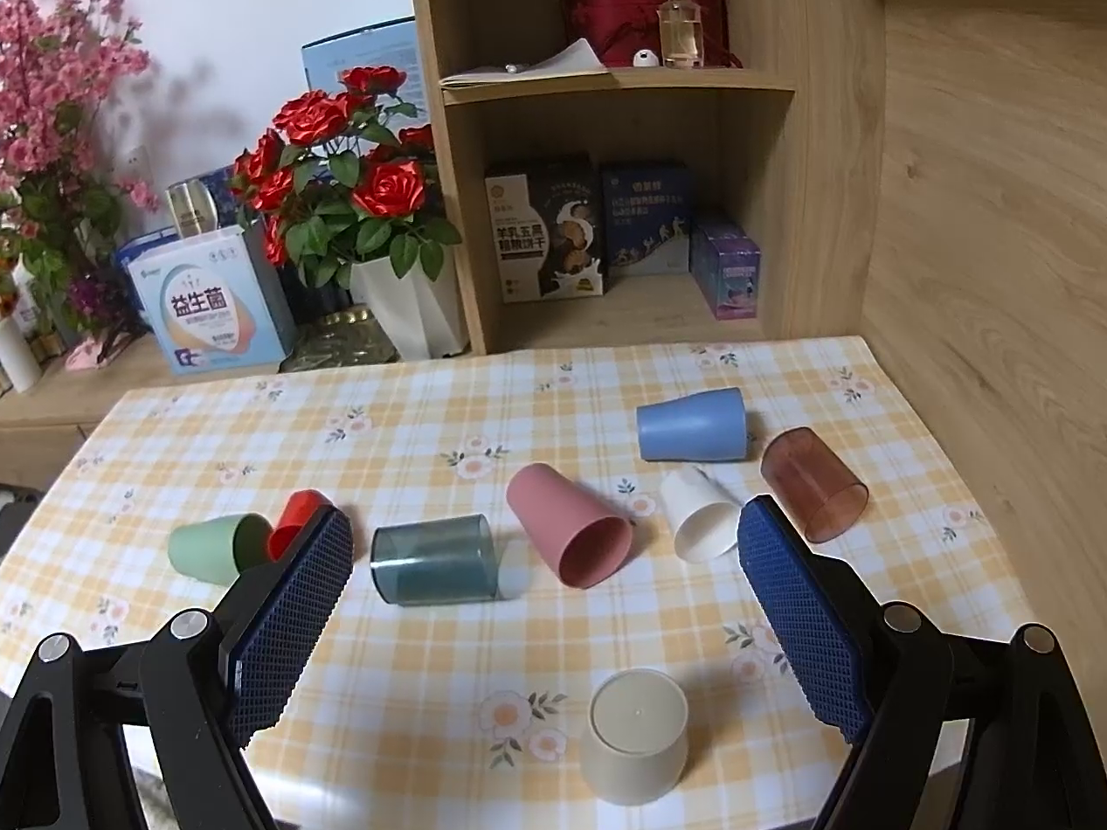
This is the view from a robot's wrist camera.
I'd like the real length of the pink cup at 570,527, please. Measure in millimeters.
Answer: It measures roughly 121 mm.
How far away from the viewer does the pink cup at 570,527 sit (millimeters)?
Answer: Somewhere near 395 mm.
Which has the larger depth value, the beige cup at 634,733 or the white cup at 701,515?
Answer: The white cup, by depth.
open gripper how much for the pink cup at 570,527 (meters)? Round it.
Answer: Around 0.07 m across.
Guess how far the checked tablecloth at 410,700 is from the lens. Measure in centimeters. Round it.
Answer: Its depth is about 35 cm.
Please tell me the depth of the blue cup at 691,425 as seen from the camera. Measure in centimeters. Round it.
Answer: Estimated at 50 cm.
